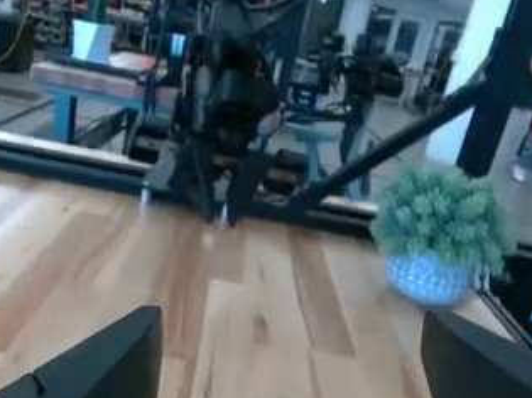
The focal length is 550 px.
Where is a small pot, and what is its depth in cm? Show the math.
Location: (433, 277)
Edges: (387, 279), (472, 279)
Span in pixels = 472 - 387 = 85 px
True span ≈ 8.3 cm
Distance = focal length * true span / span in pixels = 550 * 8.3 / 85 = 53.7 cm
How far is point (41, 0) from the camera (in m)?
3.93
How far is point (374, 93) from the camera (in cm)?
149.6
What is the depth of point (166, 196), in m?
0.69
